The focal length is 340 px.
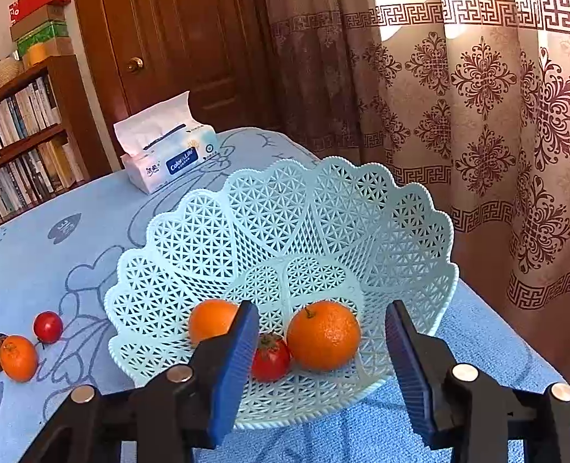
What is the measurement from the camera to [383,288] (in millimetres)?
210

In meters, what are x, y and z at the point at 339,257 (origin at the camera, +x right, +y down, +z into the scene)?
(0.041, 0.020, 0.254)

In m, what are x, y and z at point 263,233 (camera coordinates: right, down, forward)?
(-0.018, 0.001, 0.281)

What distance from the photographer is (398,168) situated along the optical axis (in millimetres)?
791

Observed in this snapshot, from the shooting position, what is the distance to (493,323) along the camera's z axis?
175 millimetres

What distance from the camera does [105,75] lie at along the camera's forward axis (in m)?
1.175

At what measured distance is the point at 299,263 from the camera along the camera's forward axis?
25.9cm

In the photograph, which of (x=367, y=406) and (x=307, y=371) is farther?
(x=307, y=371)

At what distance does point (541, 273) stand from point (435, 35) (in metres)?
0.537

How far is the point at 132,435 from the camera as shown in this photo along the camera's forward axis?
0.066 metres

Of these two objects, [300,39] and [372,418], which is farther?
[300,39]

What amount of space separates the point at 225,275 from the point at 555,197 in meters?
0.382

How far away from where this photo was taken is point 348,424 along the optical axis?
14.9 cm

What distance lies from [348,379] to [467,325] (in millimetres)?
84

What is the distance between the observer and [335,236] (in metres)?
0.263

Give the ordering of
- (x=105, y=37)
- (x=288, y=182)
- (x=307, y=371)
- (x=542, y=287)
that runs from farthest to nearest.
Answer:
(x=105, y=37) > (x=542, y=287) > (x=288, y=182) > (x=307, y=371)

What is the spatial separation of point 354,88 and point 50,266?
0.940m

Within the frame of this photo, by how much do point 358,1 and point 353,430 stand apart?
1.025m

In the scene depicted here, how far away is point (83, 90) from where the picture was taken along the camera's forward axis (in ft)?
3.814

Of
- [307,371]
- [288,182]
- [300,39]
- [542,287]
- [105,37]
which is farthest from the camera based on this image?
[105,37]

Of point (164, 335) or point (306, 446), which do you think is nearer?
point (306, 446)

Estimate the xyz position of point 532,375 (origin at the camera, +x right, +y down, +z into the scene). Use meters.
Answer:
(0.132, 0.081, 0.135)

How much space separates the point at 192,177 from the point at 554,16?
482mm
